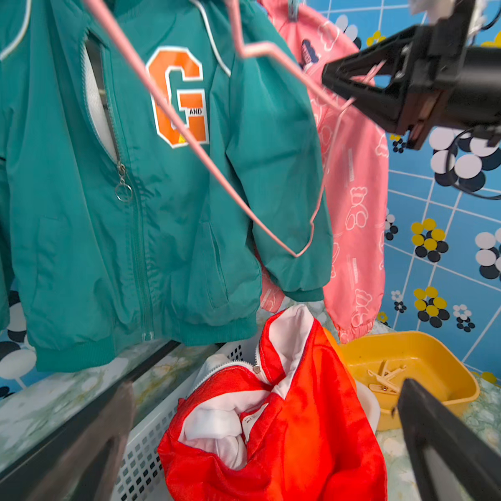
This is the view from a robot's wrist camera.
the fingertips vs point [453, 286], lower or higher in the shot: lower
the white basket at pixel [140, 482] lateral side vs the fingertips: left
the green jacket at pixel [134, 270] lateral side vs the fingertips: left
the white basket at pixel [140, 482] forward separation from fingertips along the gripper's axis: 14cm
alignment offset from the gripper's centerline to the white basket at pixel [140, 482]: left by 17cm and down by 37cm
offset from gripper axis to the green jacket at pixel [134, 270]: left by 17cm and down by 12cm
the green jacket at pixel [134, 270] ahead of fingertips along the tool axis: 26cm
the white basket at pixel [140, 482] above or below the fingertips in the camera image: below
